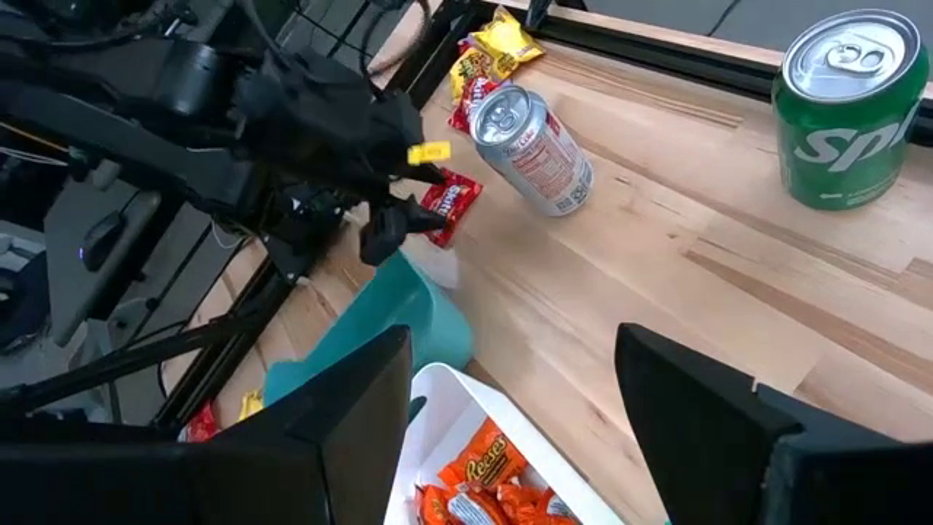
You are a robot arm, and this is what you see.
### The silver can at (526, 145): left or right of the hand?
right

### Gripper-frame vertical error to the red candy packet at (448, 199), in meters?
down: 0.064 meters

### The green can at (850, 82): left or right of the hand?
right

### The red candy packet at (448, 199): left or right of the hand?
left

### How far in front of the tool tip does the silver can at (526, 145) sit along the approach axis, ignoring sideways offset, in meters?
0.269 meters

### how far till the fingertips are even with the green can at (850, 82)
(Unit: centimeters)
15.3 centimeters

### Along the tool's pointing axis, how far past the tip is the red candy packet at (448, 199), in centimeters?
42.9 centimeters

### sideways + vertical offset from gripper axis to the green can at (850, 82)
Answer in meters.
right: 0.174 meters, up: 0.058 meters

